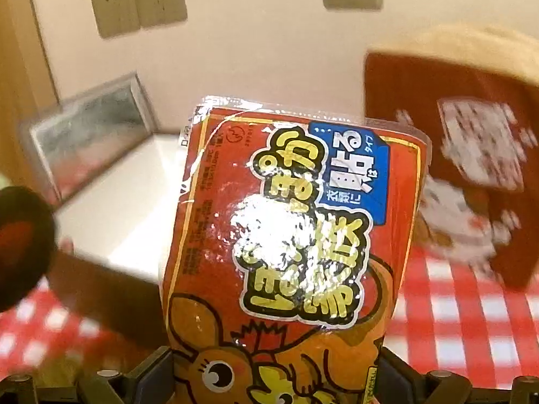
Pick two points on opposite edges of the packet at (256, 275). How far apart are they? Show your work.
Real span ≈ 7.9 cm
Edge pixels: (168, 260), (395, 300)
Span in the image = √((395 − 168)² + (300 − 260)²) = 230 px
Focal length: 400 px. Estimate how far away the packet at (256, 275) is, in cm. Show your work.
Distance from the camera = focal length × real span ÷ span in the image = 400 × 7.9 ÷ 230 = 13.7 cm
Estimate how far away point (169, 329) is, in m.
0.134
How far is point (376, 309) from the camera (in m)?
0.128
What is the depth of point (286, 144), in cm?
14.1
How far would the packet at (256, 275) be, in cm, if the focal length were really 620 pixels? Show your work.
Distance from the camera = focal length × real span ÷ span in the image = 620 × 7.9 ÷ 230 = 21.3 cm
